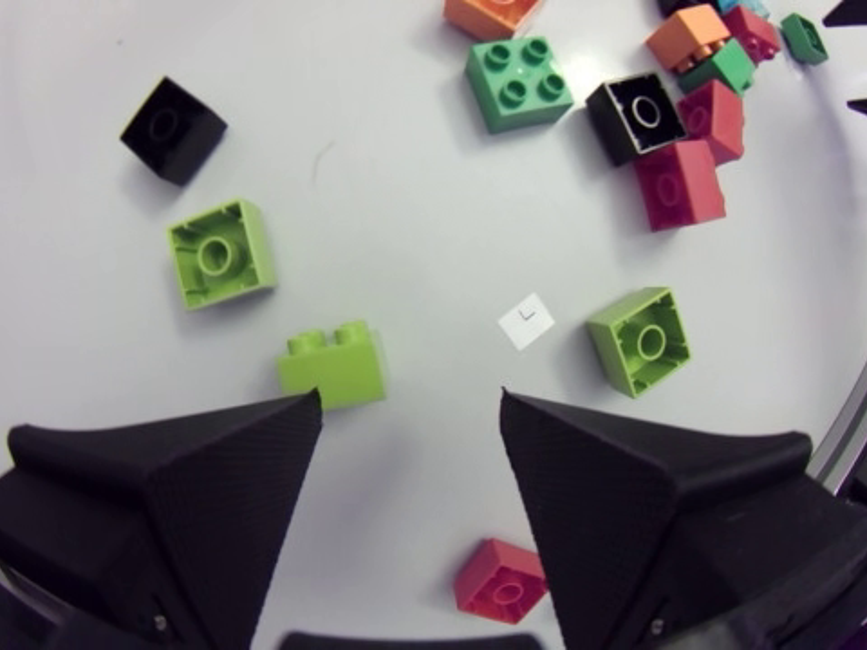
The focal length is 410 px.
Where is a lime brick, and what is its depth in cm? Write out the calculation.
Pixel: (333, 365)
Edge pixels: (278, 378), (381, 358)
Size in pixels = sqrt((381 - 278)^2 + (378 - 358)^2) = 105 px
Actual size ≈ 3.2 cm
Distance = focal length * actual size / size in pixels = 410 * 3.2 / 105 = 12.5 cm
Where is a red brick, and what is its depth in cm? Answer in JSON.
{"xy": [501, 580], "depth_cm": 13.7}
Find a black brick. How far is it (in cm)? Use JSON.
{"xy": [174, 129], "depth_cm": 12.6}
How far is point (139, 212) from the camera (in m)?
0.148
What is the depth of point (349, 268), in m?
0.151
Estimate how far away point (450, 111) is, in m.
0.150
